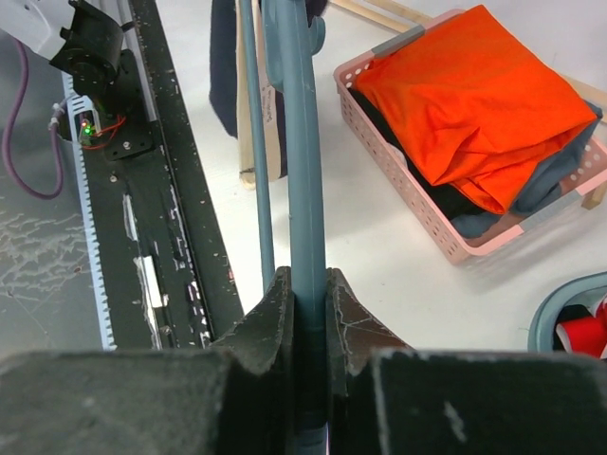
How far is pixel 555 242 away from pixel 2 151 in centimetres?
78.1

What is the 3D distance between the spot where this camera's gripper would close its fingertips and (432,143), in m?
0.362

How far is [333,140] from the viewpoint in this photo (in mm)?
580

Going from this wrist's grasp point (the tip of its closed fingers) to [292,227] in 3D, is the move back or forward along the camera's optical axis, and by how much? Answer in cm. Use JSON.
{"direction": "back", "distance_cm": 3.3}

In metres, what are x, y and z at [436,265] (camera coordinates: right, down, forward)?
(0.166, 0.048, 0.503)

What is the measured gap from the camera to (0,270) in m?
0.548

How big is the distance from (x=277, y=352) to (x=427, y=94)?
46.6 cm

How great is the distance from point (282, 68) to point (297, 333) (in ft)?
0.255

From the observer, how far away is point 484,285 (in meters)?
0.488

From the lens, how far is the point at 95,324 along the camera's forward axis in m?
0.510

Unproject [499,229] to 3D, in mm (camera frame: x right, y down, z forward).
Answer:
(241, 3, 495)

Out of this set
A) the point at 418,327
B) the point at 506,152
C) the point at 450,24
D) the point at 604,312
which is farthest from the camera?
the point at 450,24

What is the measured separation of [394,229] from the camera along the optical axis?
0.525 meters

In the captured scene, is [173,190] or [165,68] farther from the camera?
[165,68]

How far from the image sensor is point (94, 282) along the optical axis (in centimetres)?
53.0

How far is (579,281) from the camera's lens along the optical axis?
1.318 feet

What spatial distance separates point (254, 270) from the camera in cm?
52.2

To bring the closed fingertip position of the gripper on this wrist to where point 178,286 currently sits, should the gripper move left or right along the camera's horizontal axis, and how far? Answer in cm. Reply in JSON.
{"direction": "left", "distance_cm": 16.0}

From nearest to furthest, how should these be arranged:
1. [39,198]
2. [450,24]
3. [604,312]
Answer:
1. [604,312]
2. [450,24]
3. [39,198]

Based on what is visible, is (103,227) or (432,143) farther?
(103,227)

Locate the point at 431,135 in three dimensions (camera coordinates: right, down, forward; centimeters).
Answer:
(14.6, -10.6, 46.4)

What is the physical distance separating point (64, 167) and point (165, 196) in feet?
0.539

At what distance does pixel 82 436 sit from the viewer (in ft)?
0.101

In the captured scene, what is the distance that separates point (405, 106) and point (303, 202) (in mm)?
404

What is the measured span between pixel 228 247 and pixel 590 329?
415 mm

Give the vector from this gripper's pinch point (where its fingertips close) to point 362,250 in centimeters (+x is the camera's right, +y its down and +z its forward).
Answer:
(7.2, 1.2, 36.9)
